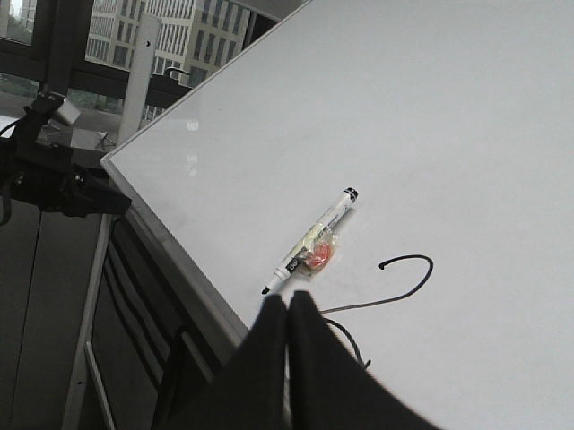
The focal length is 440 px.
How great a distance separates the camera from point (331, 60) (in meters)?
0.731

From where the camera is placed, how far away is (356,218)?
448 mm

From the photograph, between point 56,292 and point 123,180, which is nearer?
point 123,180

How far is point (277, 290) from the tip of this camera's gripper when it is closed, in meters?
0.318

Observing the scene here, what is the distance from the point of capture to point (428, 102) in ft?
1.725

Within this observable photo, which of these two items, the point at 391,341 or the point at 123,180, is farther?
the point at 123,180

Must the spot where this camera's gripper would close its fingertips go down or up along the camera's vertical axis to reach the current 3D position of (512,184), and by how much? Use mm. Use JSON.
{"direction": "up", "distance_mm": 51}

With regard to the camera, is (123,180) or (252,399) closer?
(252,399)

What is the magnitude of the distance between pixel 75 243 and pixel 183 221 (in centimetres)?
52.1

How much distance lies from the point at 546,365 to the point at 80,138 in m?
1.039

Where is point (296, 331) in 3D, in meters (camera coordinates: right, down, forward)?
(0.001, 0.026, 0.091)

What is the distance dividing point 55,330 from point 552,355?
1068 mm

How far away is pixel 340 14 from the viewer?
33.43 inches

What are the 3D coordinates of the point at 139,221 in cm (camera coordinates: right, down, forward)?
(-22.9, 2.4, 66.7)

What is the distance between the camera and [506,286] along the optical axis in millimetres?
325

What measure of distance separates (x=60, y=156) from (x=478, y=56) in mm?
492

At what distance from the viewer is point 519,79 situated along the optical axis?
0.478 m

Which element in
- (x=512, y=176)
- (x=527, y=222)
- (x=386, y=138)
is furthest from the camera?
(x=386, y=138)

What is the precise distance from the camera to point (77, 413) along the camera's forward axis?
1.137m

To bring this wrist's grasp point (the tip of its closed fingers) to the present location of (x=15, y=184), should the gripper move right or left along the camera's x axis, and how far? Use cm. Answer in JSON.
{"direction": "left", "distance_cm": 27.2}

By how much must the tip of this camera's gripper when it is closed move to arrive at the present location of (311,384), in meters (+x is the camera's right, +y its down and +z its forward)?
(0.003, -0.003, -0.045)

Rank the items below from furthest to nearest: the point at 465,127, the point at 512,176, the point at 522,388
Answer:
1. the point at 465,127
2. the point at 512,176
3. the point at 522,388

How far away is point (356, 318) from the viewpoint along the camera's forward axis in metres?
0.365

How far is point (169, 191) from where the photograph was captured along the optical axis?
67.8 centimetres

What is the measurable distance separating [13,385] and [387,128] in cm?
107.4

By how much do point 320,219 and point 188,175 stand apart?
30.5 cm

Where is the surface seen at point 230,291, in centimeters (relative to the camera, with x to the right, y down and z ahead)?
(-6.2, 9.0, 45.8)
